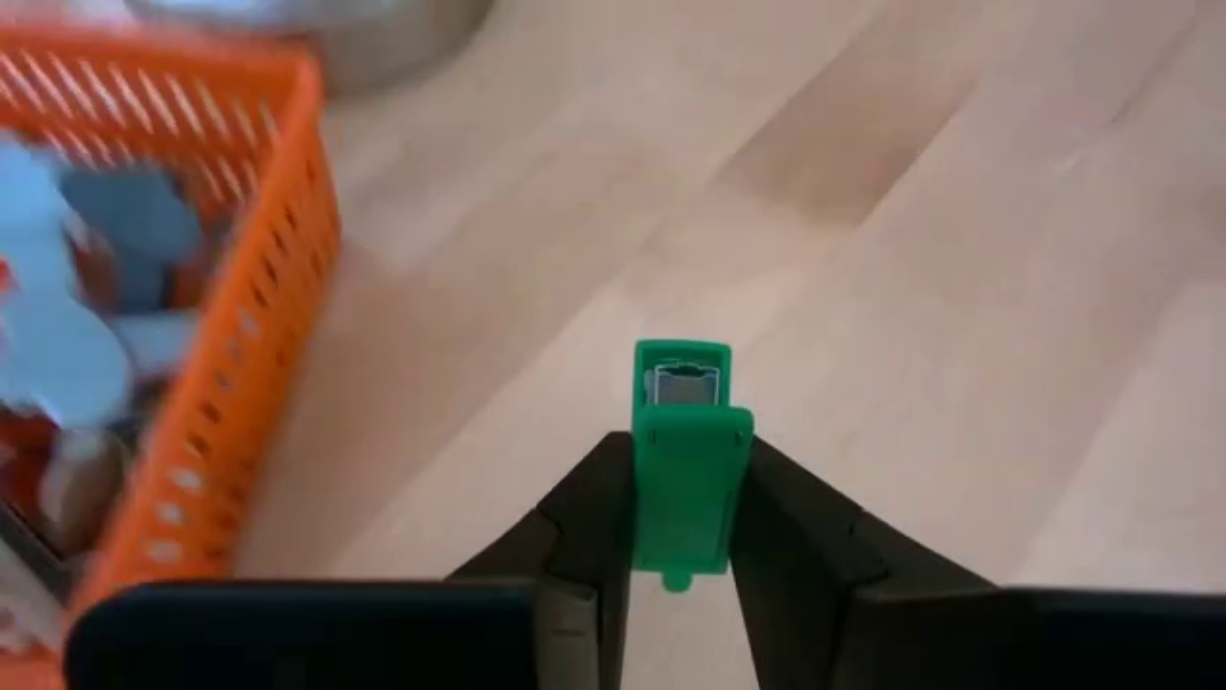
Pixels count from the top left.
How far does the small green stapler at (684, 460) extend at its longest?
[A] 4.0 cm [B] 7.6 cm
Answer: [A] 4.0 cm
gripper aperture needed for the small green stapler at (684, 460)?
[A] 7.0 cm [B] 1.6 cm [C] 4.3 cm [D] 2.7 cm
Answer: [B] 1.6 cm
